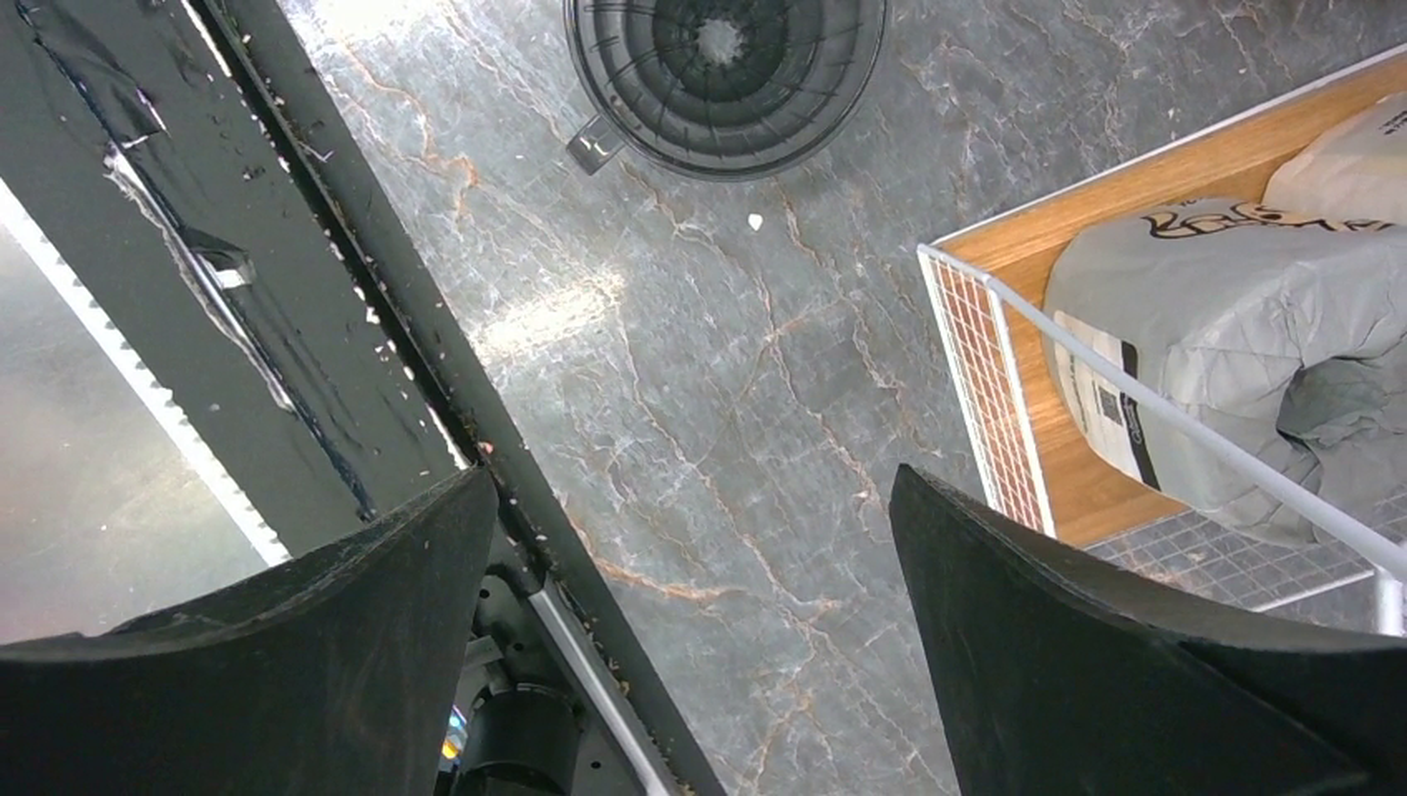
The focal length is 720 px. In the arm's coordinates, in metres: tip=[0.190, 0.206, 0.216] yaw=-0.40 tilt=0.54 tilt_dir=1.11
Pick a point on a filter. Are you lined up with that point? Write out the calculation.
Filter: pixel (725, 82)
Going straight down, the gripper lands at: (678, 291)
Offset right in the image ≈ 0.021 m
Offset up in the image ≈ 0.091 m
Image right, in the arm's axes = (cos(yaw), sin(yaw)) = (cos(-0.40), sin(-0.40)) = (0.921, -0.389)
Image up, in the arm's axes = (-sin(yaw), cos(yaw)) = (0.389, 0.921)
Move = offset right × image right + offset up × image up = 0.021 × (0.921, -0.389) + 0.091 × (0.389, 0.921) = (0.055, 0.076) m
Target = tip + move = (0.190, 0.206) + (0.055, 0.076) = (0.245, 0.282) m
Distance to move = √(0.055² + 0.076²) = 0.094 m
Lined up (within 0.02 m)? 0.094 ≥ 0.02, so no
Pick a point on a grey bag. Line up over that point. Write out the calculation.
Grey bag: pixel (1233, 297)
Going straight down, the gripper lands at: (678, 291)
Offset right in the image ≈ 0.180 m
Offset up in the image ≈ 0.019 m
Image right, in the arm's axes = (cos(yaw), sin(yaw)) = (cos(-0.40), sin(-0.40)) = (0.921, -0.389)
Image up, in the arm's axes = (-sin(yaw), cos(yaw)) = (0.389, 0.921)
Move = offset right × image right + offset up × image up = 0.180 × (0.921, -0.389) + 0.019 × (0.389, 0.921) = (0.173, -0.053) m
Target = tip + move = (0.190, 0.206) + (0.173, -0.053) = (0.363, 0.153) m
Distance to move = √(0.173² + (-0.053)²) = 0.181 m
Lined up to begin with (within 0.02 m)? 0.181 ≥ 0.02, so no
